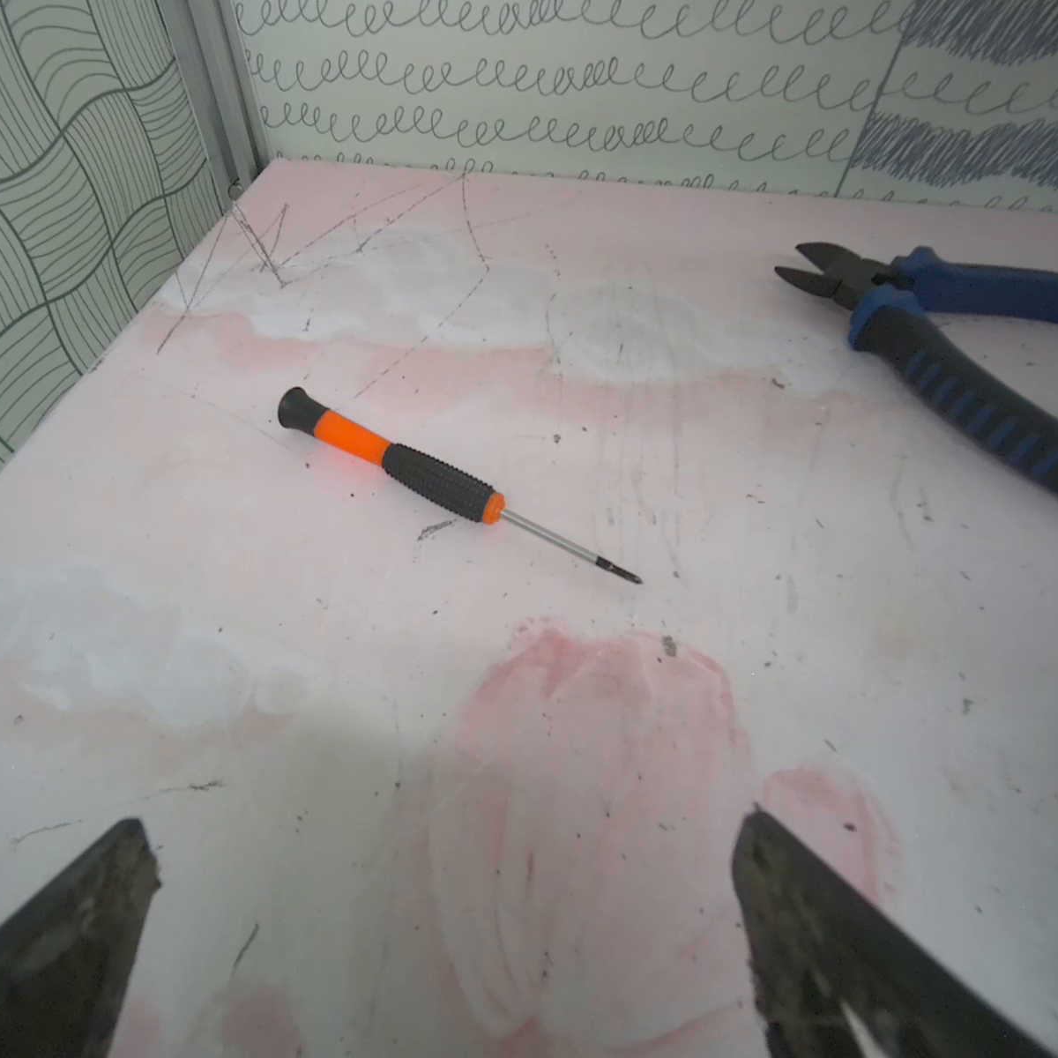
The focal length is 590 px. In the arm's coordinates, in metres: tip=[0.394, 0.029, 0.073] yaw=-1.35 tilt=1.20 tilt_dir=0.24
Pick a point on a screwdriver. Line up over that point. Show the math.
Screwdriver: at (428, 475)
Spot straight below the gripper: (455, 922)
Error right in the picture: about -0.007 m
Error up in the picture: about 0.121 m
Picture right, in the arm's axes = (cos(yaw), sin(yaw)) = (cos(-1.35), sin(-1.35)) = (0.219, -0.976)
Picture up, in the arm's axes = (-sin(yaw), cos(yaw)) = (0.976, 0.219)
Move = error right * picture right + error up * picture up = -0.007 * (0.219, -0.976) + 0.121 * (0.976, 0.219) = (0.117, 0.033) m
Goal = tip + move = (0.394, 0.029) + (0.117, 0.033) = (0.511, 0.062) m
Distance to move = sqrt(0.117^2 + 0.033^2) = 0.122 m
Already lined up (within 0.02 m)? 0.122 >= 0.02, so no
